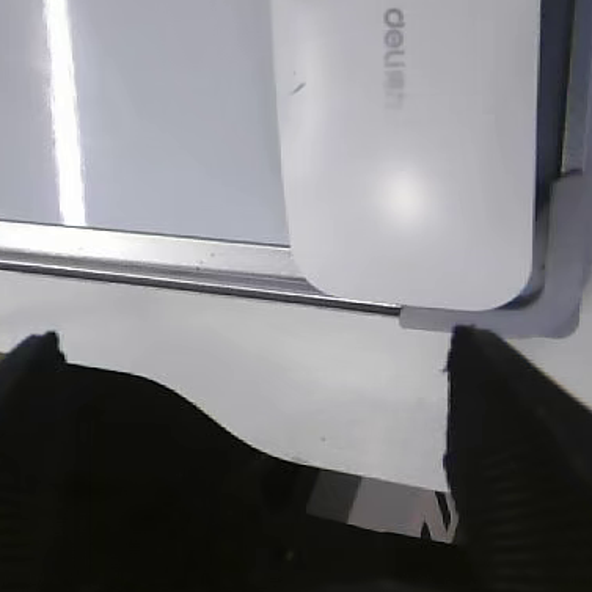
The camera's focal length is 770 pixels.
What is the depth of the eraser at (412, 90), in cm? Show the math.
True size ~ 6.2 cm
Edge pixels: (277, 90), (539, 90)
Apparent size = 539 - 277 = 262 px
Distance = focal length * true size / apparent size = 770 * 6.2 / 262 = 18.2 cm
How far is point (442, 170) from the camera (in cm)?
18.6
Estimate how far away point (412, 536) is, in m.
0.274
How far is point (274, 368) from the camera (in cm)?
26.9
